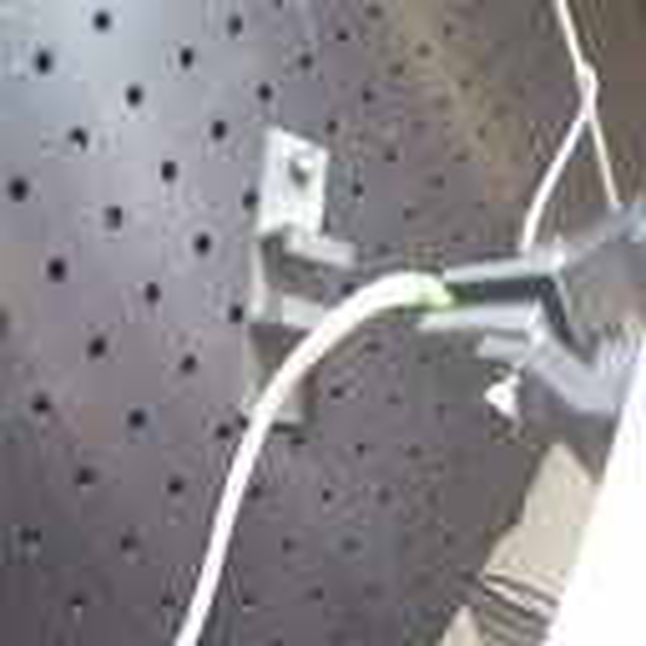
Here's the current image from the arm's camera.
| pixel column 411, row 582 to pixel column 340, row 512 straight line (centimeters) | 6 |
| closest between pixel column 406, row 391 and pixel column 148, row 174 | pixel column 148, row 174 |
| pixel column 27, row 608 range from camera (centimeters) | 15 |
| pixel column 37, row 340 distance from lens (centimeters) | 16 |
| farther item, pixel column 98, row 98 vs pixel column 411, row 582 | pixel column 411, row 582 |
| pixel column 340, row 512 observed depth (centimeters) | 23 |
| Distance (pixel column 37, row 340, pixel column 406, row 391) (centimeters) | 17 |
